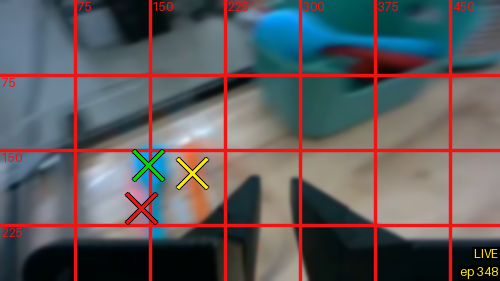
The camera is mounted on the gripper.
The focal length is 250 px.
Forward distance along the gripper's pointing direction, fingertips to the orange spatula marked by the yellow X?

19.0 cm

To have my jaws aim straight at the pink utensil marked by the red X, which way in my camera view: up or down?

Down

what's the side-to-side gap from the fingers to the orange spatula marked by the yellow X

Left 8.6 cm

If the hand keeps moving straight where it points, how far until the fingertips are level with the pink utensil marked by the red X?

15.3 cm

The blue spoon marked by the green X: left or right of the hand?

Left

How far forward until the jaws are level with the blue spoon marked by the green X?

19.2 cm

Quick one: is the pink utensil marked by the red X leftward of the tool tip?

Yes

